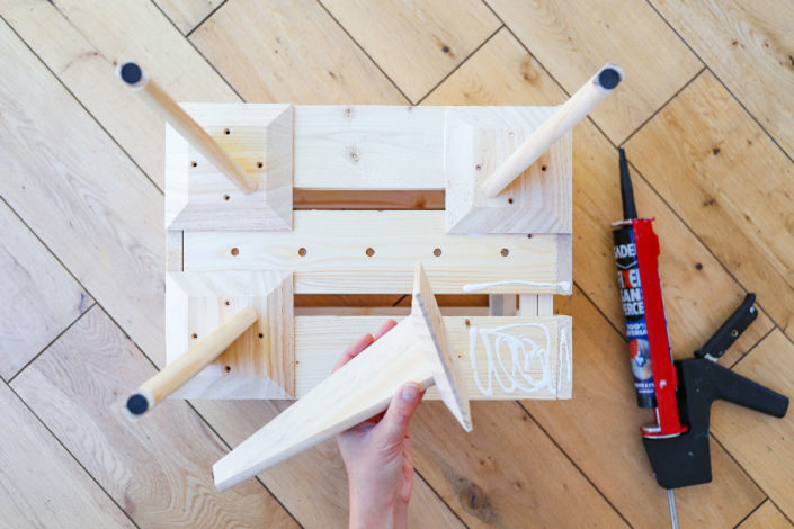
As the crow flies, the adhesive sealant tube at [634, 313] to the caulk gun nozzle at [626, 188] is 0.146 m.
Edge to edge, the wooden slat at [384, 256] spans 0.083 m.
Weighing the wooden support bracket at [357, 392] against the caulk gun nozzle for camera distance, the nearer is the wooden support bracket.
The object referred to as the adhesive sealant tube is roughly 0.214 m long.
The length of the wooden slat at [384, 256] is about 0.393 m.
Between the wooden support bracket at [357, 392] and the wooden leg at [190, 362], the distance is 0.150 m.
